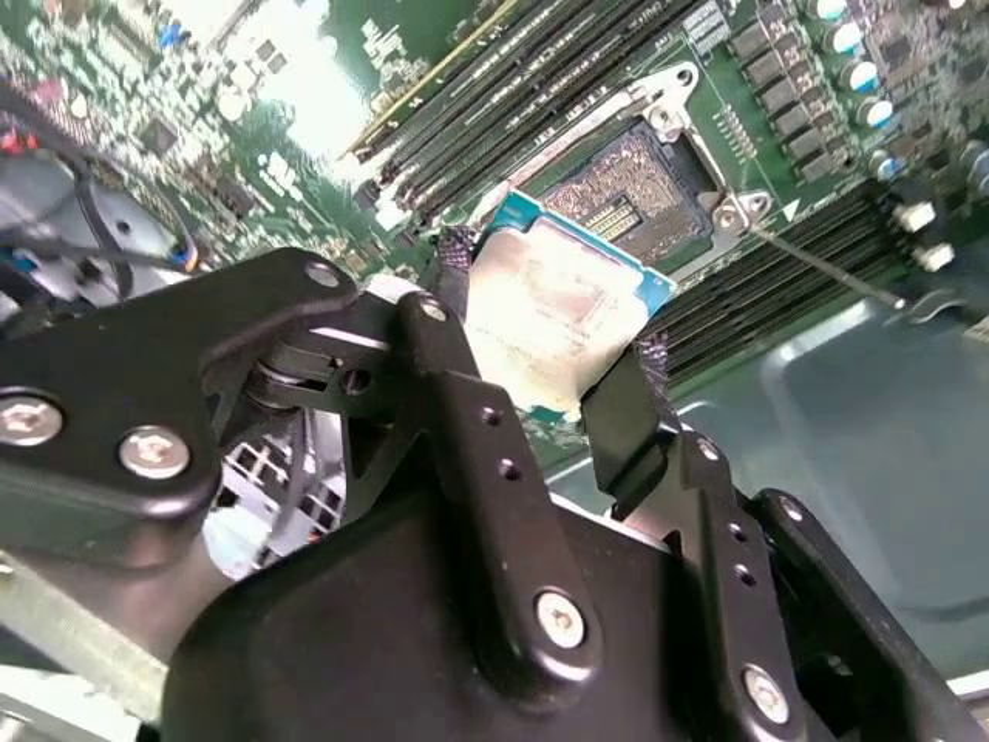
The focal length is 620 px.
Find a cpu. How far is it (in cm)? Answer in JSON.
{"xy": [560, 316], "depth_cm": 14.4}
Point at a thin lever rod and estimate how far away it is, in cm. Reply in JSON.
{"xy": [821, 266], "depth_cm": 23.7}
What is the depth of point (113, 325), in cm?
7.2
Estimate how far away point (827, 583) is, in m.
0.097
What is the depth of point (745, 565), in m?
0.087
